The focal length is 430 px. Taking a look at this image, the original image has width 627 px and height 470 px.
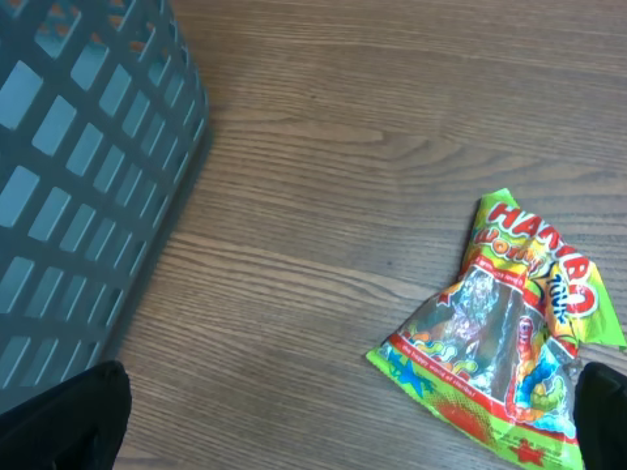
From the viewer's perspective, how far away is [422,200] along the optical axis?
0.335m

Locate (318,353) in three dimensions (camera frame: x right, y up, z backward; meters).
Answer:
(0.004, -0.087, -0.312)

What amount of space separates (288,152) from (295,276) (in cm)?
11.0

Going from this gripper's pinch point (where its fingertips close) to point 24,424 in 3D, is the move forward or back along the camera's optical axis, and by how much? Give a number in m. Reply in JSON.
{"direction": "back", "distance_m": 0.027}

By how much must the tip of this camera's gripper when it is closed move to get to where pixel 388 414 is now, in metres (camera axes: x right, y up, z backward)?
(0.046, -0.091, -0.195)

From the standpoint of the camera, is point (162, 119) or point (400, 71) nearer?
point (162, 119)

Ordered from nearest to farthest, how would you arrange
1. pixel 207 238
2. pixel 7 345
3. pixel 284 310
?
pixel 7 345, pixel 284 310, pixel 207 238

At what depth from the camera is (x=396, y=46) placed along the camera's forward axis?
386mm

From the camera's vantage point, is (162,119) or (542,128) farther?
(542,128)

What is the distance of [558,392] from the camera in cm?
8.4

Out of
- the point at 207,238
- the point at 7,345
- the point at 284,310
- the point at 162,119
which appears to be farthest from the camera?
the point at 207,238

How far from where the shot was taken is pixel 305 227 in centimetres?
34.4

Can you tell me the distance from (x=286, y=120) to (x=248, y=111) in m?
0.037

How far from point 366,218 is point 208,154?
15.3 cm

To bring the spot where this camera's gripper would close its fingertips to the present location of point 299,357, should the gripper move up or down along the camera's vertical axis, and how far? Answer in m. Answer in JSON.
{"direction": "down", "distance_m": 0.056}

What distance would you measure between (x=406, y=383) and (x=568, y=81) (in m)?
0.287

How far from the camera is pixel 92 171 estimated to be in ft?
0.763

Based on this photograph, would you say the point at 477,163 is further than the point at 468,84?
No

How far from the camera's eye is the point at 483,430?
25.0cm

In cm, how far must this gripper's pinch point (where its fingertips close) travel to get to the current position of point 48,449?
5.4

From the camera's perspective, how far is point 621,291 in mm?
287

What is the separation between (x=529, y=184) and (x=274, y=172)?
208 millimetres

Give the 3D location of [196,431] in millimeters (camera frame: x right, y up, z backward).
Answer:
(-83, -141, -310)

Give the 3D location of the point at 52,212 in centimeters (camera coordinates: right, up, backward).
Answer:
(-12.7, 1.1, -21.6)

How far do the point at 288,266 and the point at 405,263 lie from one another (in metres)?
0.092

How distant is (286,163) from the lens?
1.200 feet

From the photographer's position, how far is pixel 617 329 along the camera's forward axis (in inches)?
9.64
